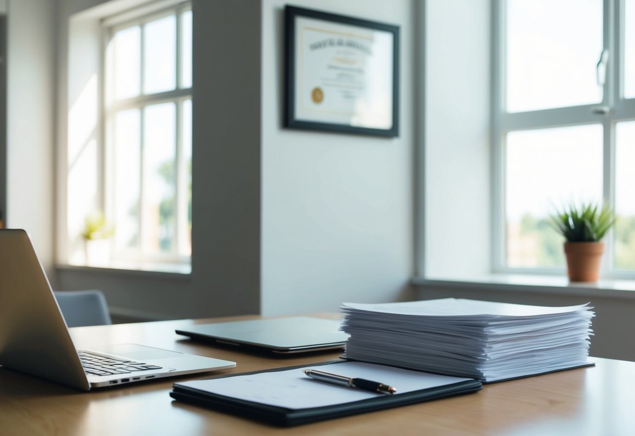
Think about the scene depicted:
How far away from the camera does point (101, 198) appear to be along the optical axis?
4.48m

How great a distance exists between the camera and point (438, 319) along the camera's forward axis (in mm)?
928

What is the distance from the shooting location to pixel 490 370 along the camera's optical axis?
0.91 meters

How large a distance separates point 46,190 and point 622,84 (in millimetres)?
3152

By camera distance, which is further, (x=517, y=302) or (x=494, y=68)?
(x=494, y=68)

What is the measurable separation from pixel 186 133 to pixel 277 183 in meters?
1.33

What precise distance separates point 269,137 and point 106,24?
6.97 ft

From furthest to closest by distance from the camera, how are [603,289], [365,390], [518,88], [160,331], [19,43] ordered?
1. [19,43]
2. [518,88]
3. [603,289]
4. [160,331]
5. [365,390]

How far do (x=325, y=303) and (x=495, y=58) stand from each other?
151cm

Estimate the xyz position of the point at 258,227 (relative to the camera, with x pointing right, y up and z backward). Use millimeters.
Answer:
(-228, -36, -2841)

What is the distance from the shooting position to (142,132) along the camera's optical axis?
4.32 meters

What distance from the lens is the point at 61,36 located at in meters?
4.36

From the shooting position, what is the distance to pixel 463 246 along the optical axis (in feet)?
11.3

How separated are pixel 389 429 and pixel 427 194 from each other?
2673mm

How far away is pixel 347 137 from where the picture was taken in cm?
310

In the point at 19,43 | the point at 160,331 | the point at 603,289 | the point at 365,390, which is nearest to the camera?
the point at 365,390

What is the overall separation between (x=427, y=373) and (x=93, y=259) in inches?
146

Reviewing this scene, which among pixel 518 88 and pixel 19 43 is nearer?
pixel 518 88

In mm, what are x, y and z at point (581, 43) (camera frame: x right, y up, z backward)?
(1171, 774, -3241)

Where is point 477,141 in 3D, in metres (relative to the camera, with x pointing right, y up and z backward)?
(0.77, 0.37, -3.52)

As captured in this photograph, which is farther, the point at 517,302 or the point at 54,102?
the point at 54,102

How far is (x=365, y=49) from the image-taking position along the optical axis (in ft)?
10.3

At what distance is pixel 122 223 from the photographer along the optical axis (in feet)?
14.7
